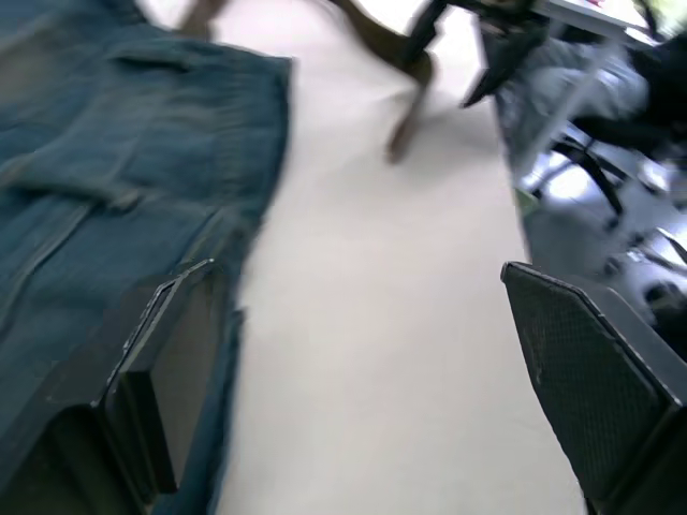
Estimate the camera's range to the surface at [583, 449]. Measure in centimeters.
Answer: 7.1 cm
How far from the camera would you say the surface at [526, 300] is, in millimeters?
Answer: 92 mm
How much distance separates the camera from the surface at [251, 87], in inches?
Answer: 13.1 in
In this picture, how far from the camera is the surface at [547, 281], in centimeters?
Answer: 8.3 cm
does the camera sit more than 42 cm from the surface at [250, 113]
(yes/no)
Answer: No
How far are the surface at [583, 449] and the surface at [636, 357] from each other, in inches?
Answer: 0.8 in
